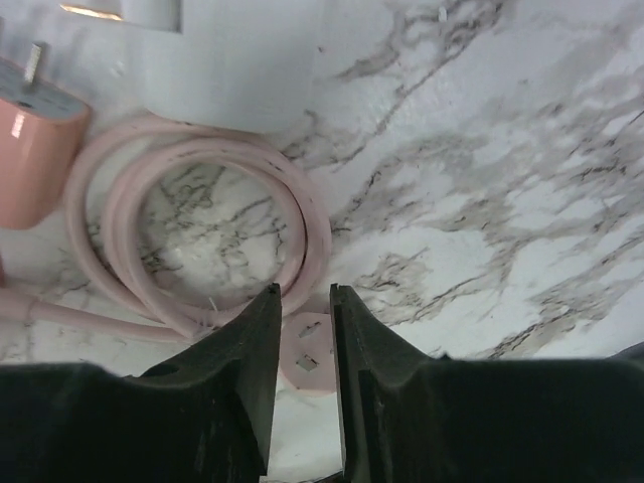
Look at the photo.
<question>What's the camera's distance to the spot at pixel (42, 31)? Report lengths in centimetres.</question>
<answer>12.3 cm.</answer>
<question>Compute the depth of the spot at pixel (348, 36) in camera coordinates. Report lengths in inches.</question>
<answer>5.1 in.</answer>
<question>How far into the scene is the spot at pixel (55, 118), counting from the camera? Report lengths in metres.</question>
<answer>0.115 m.</answer>
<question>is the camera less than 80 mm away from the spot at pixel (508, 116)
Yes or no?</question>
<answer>No.</answer>
